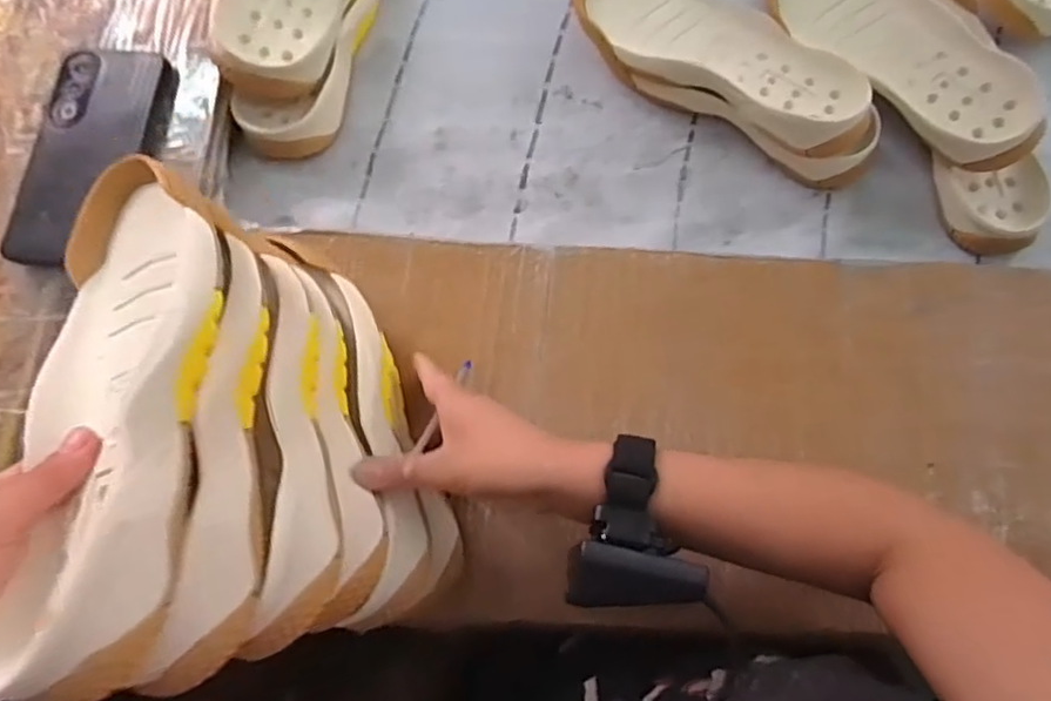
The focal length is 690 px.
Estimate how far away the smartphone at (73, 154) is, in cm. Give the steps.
Edges: (129, 51), (55, 266)
Real span parallel to the image plane: about 16.4 cm
Apparent span = sqrt((129 - 55)^2 + (266 - 51)^2) = 227 px
Depth = focal length * real span / apparent span = 690 * 16.4 / 227 = 49.9 cm
